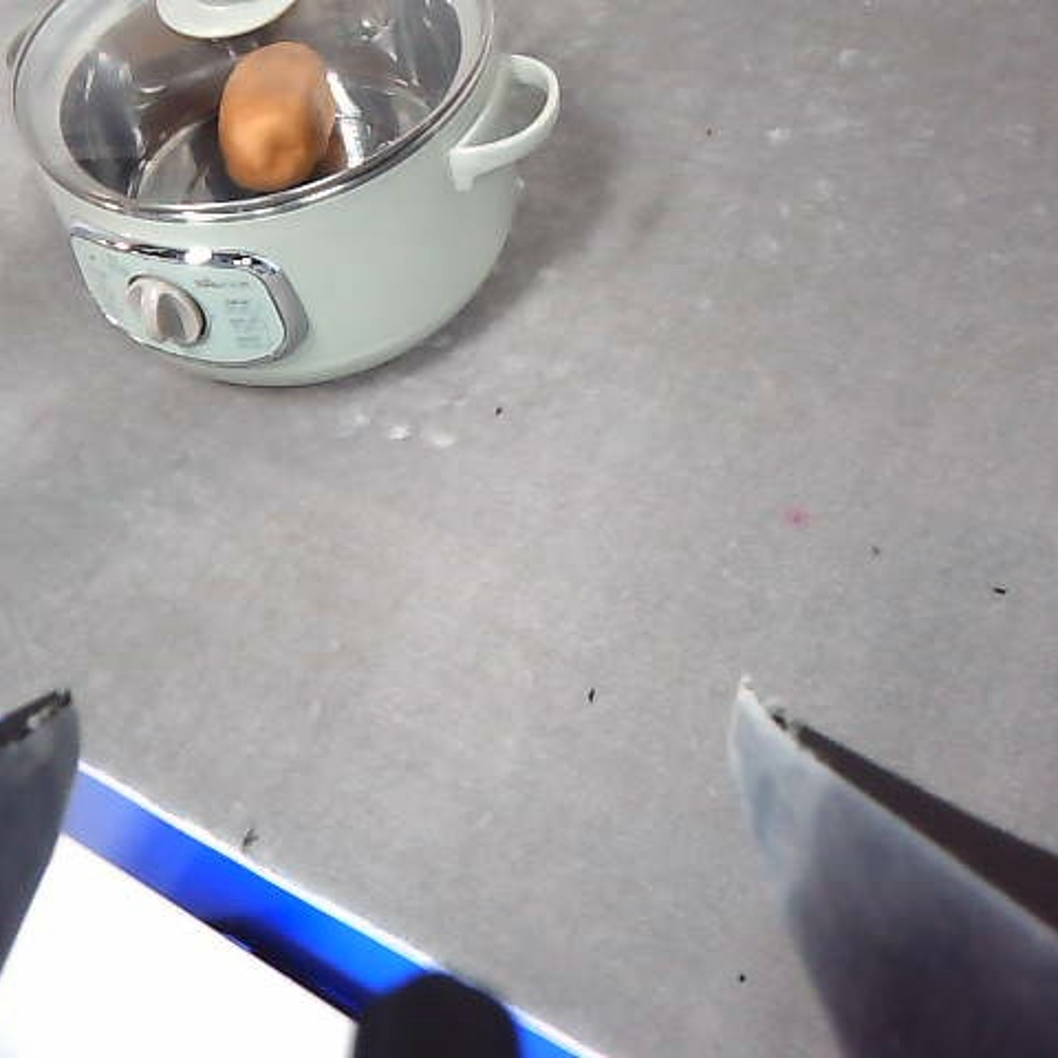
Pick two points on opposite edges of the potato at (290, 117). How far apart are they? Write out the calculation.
Physical span ≈ 6.4 cm
Edges: (219, 117), (336, 117)
Span in pixels = 336 - 219 = 117 px
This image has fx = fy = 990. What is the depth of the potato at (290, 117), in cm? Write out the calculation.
Depth = focal length · physical span / span in pixels = 990 · 6.4 / 117 = 54.2 cm
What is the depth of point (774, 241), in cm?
55.5
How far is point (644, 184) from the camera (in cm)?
59.0
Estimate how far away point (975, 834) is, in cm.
9.6
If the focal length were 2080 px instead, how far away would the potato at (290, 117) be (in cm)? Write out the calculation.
Depth = focal length · physical span / span in pixels = 2080 · 6.4 / 117 = 113.8 cm
